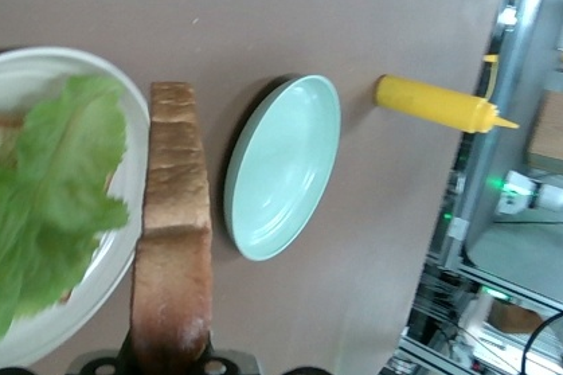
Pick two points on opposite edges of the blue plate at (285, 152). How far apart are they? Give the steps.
True size ~ 19.7 cm
Opposite edges: (249, 258), (311, 75)
Size in pixels = sqrt((311 - 249)**2 + (258 - 75)**2) = 193 px
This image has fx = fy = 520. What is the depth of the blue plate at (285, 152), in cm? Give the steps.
Depth = focal length * true size / size in pixels = 520 * 19.7 / 193 = 53.1 cm
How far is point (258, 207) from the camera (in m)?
0.55
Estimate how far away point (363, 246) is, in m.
0.92
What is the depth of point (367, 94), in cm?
72.2
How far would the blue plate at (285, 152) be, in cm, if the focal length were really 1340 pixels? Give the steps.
Depth = focal length * true size / size in pixels = 1340 * 19.7 / 193 = 136.8 cm
